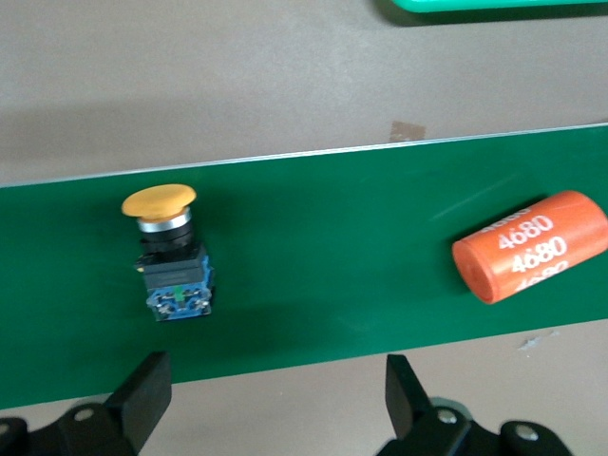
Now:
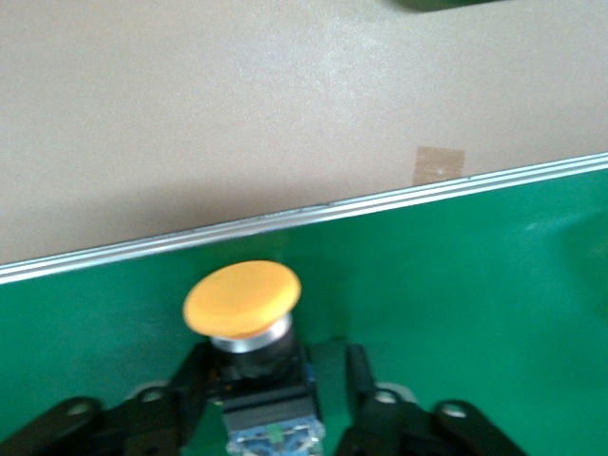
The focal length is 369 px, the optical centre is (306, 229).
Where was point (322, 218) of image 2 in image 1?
[326, 151]
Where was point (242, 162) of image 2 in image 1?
[269, 121]
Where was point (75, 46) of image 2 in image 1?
[161, 27]
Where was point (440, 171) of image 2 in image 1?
[407, 140]
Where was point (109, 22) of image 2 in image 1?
[187, 13]
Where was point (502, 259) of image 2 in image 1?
[437, 189]
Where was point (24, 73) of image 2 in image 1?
[124, 43]
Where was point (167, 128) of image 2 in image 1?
[219, 91]
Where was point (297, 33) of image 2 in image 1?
[315, 33]
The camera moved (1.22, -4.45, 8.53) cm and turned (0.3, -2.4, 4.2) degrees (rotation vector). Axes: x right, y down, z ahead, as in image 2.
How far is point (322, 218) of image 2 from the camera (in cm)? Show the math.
Match in image 1: (326, 151)
Lens distortion: small
Without the rotation = (326, 151) rotated by (-0.3, 2.4, -4.2) degrees = (336, 151)
Parallax in y = 151 - 218 = -67 px
Pixels from centre = 151 - 229 = -78 px
Depth = (focal length × move down - pixels from centre × move ahead) / parallax = (369 × (-4.45) - (-78) × 8.53) / (-67) = (-1642.05 - (-665.34)) / (-67) = -976.71 / (-67) = 14.6 cm
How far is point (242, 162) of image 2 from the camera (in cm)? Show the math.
Match in image 1: (269, 121)
Lens distortion: small
Without the rotation = (269, 121) rotated by (-0.3, 2.4, -4.2) degrees = (277, 126)
Parallax in y = 126 - 162 = -36 px
Pixels from centre = 126 - 229 = -103 px
Depth = (focal length × move down - pixels from centre × move ahead) / parallax = (369 × (-4.45) - (-103) × 8.53) / (-36) = (-1642.05 - (-878.59)) / (-36) = -763.46 / (-36) = 21.2 cm
